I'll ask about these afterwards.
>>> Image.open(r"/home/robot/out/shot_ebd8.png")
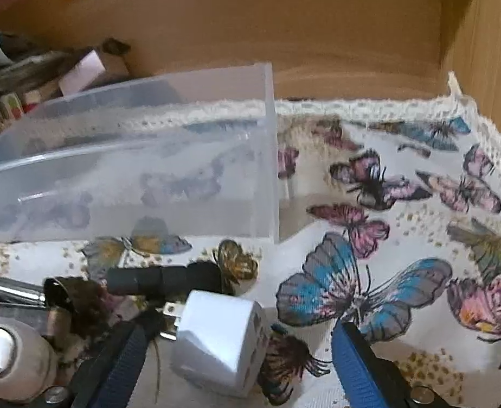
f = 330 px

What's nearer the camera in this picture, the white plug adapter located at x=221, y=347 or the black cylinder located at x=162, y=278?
the white plug adapter
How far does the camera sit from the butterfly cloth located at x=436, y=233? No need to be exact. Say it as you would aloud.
seven inches
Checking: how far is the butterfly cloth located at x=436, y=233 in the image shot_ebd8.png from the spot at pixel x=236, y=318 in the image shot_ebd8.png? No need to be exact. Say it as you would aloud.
five inches
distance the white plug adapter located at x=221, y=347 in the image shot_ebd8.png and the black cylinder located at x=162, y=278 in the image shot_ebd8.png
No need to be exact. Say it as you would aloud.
three inches
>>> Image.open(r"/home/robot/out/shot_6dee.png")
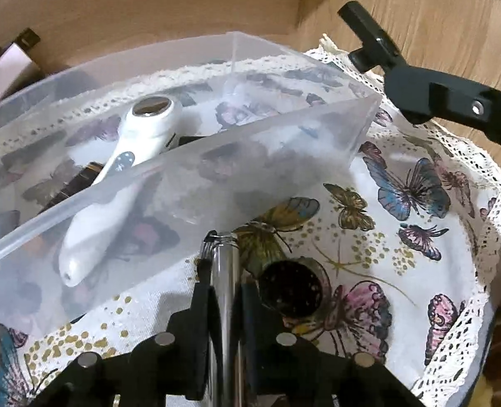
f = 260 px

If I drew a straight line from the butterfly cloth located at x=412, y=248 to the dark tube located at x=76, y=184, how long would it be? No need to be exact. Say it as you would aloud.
ten inches
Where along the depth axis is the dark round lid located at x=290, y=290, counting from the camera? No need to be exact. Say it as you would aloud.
five inches
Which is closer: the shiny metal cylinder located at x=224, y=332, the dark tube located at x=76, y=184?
the shiny metal cylinder
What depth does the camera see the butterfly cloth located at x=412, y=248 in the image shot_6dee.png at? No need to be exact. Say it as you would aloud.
six inches
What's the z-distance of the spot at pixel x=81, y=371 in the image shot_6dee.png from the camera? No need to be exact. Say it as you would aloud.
two inches
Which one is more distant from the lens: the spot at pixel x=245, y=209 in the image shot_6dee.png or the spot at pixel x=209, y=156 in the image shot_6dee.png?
the spot at pixel x=245, y=209 in the image shot_6dee.png
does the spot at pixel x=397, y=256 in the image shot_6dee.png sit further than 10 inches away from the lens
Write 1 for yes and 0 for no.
0
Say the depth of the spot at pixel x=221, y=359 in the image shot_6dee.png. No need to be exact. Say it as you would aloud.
three inches
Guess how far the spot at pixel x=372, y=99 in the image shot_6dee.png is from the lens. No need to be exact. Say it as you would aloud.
six inches
